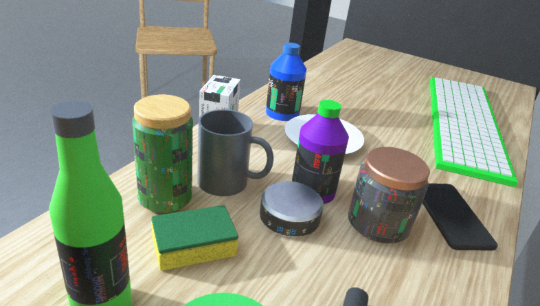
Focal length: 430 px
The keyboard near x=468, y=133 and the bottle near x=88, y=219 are 0.734 metres apart.
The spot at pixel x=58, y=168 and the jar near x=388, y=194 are 1.934 metres apart.
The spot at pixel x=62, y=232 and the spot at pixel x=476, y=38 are 1.167 metres apart.
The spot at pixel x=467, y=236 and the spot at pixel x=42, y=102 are 2.639 metres apart.
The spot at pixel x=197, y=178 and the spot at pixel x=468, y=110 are 0.634 metres apart.
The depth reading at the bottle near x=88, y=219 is 0.351 metres.
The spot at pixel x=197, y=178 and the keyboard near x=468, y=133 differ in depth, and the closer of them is the spot at pixel x=197, y=178.
